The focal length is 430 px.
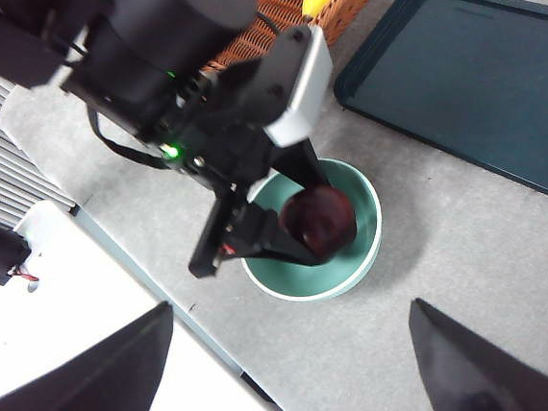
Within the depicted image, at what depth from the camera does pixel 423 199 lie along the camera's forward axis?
0.365m

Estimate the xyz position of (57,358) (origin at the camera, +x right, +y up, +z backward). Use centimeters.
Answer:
(-22.7, -16.1, -46.4)

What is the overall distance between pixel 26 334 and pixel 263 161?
391 mm

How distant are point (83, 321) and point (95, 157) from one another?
0.692ft

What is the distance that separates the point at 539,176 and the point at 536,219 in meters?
0.034

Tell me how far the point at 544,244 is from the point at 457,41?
21.0 cm

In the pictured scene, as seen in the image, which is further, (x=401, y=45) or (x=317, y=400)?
(x=401, y=45)

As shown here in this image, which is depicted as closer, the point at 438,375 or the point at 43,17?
the point at 438,375

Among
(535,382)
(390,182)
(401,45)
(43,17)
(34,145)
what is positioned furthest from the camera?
(34,145)

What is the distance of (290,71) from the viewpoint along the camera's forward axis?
0.708 ft

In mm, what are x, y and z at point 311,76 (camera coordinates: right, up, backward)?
(19, 65, -217)

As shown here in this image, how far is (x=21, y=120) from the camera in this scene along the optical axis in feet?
2.225

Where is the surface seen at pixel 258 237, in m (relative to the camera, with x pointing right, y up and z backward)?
(-0.010, -0.021, -0.275)

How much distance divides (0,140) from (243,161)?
4.060 ft

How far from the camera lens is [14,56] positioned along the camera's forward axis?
0.205 m

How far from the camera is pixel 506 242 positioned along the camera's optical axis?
0.324m

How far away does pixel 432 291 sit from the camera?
1.091 ft

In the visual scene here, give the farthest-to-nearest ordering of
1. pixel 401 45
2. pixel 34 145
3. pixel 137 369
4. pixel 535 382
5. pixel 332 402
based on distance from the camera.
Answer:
pixel 34 145
pixel 401 45
pixel 332 402
pixel 137 369
pixel 535 382

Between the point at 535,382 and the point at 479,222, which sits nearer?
the point at 535,382

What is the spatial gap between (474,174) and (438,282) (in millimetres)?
97

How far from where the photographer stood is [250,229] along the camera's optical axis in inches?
10.75

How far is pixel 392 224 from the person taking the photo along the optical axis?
368 mm

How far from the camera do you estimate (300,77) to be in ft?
0.701
